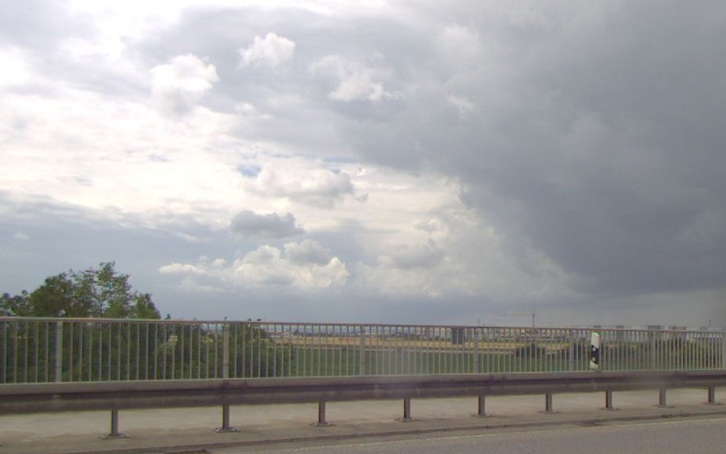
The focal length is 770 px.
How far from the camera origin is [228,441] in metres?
8.53

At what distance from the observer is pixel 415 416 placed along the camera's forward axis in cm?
1035

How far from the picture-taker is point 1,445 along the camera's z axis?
305 inches

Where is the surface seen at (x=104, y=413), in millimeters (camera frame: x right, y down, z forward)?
(-3441, 2385, 10161)

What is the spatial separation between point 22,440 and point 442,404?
244 inches

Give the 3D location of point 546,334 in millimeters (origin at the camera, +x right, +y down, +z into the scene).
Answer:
(3808, 2132, 15630)

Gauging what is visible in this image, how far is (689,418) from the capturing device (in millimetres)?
11160

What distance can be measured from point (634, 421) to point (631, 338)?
6.46m

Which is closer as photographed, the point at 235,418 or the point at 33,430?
the point at 33,430

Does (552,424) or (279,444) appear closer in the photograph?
(279,444)

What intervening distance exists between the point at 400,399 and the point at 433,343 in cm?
350

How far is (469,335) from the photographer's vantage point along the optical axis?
14606 millimetres

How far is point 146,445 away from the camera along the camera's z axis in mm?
8118

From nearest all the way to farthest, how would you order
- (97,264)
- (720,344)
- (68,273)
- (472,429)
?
1. (472,429)
2. (720,344)
3. (68,273)
4. (97,264)

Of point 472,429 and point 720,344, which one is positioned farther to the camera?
point 720,344

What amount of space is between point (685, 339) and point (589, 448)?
34.6 feet

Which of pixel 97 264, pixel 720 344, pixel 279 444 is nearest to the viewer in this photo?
pixel 279 444

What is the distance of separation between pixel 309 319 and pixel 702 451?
683cm

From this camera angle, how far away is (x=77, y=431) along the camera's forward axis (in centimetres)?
856

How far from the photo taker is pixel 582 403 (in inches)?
489

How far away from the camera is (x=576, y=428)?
9801 millimetres

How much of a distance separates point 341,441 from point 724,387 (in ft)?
36.8

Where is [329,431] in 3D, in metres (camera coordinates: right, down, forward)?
(-0.40, 2.38, 9.09)
